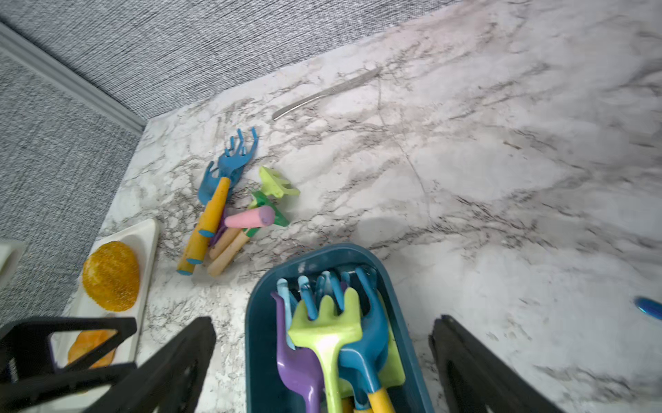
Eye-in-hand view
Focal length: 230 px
Q: What left-right and up-down translation of the end effector aligns it with the dark teal storage box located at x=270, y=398, leaving depth alone? No need to be exact. Don't use digits.
A: Left: fifty-five millimetres, then down: one hundred ninety-one millimetres.
Q: For this image, determine the depth of the dark teal storage box. No need to be exact. Don't use digits.
A: Two hundred forty millimetres.
Q: Based on this wrist cam shot, is the yellow handle located at x=210, y=220 left of where the TCP is now? Write 1 for yes and 0 for no.
A: 1
Q: Tool tip moves 500 millimetres along its heading. Still short of the yellow handle located at x=210, y=220 afterwards? Write 1 for yes and 0 for no.
A: 0
